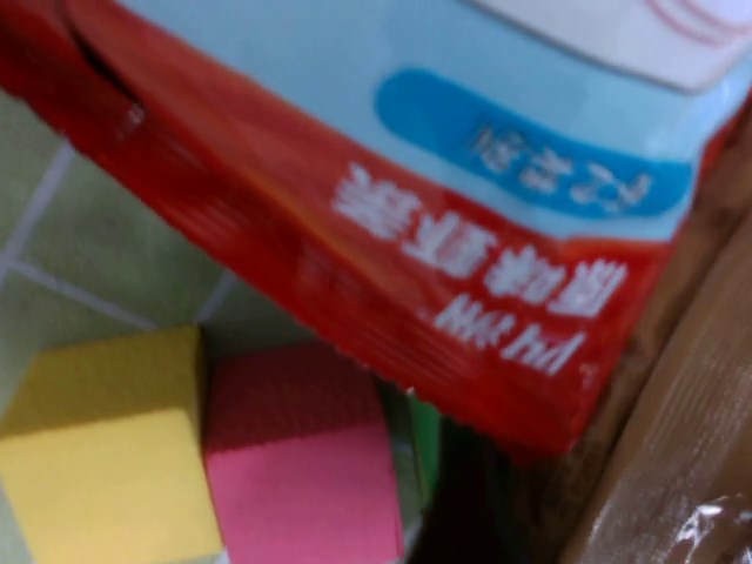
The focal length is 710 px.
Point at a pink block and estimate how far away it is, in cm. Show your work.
Pixel: (299, 469)
Edges: (203, 452), (394, 452)
Size in pixels = 394 - 203 = 191 px
Actual size ~ 3.7 cm
Depth = focal length * actual size / size in pixels = 710 * 3.7 / 191 = 13.8 cm
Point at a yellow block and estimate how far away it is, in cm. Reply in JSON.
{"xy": [101, 460], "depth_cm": 13.2}
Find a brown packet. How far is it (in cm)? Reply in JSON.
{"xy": [683, 447], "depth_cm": 9.0}
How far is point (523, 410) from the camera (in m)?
0.085
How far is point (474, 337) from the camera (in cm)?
7.9
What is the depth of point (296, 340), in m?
0.163
